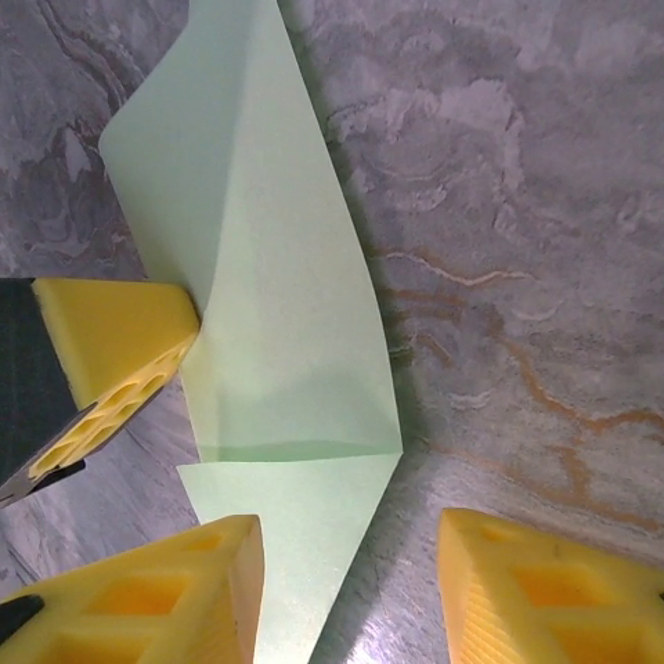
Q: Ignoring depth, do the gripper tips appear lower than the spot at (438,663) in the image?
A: no
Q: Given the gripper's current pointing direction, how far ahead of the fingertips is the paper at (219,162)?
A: 67 millimetres
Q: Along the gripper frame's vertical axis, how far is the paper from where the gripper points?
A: up by 53 millimetres
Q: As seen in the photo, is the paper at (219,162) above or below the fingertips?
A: above
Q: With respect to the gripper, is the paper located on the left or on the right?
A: left
